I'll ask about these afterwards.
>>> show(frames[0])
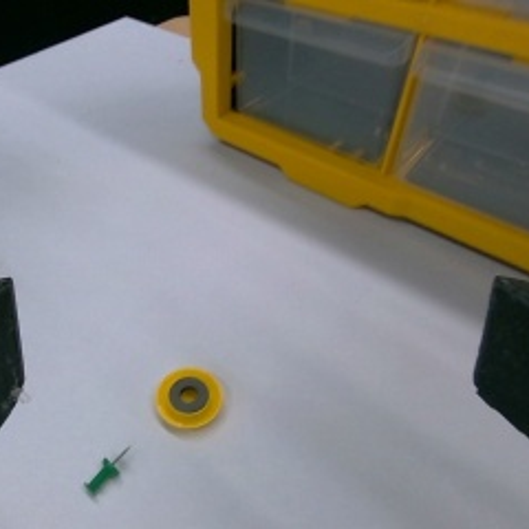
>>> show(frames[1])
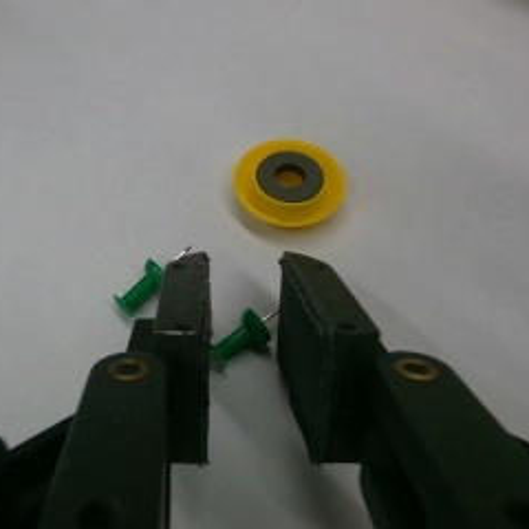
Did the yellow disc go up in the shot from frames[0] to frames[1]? yes
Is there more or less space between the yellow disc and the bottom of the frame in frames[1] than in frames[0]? more
